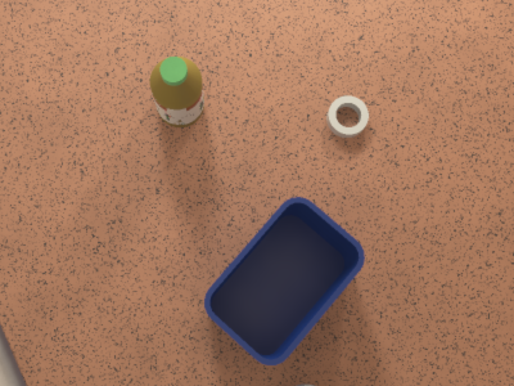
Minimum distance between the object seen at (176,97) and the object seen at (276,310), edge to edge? 157 millimeters.
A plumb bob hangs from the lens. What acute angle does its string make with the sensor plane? 80 degrees.
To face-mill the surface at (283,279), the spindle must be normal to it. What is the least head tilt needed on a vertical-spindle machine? 0 degrees.
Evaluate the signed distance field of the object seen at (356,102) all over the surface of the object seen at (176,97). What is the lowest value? 157 millimeters.
